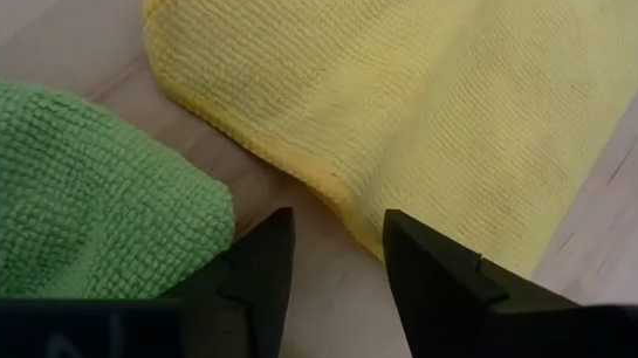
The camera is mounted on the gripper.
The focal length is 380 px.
Prompt: With the yellow cloth seen at x=425, y=75 as reference, select right or left: where is the towel seen at x=79, y=214 in the image?
A: left
B: right
Response: A

Prompt: To get to the towel seen at x=79, y=214, what vertical direction in the photo does the yellow cloth seen at x=425, y=75 need to move in?
A: down
B: up
Response: A

Prompt: Camera-relative depth: does the towel seen at x=79, y=214 move closer or farther to get to the yellow cloth seen at x=425, y=75?
A: closer
B: farther
Response: B

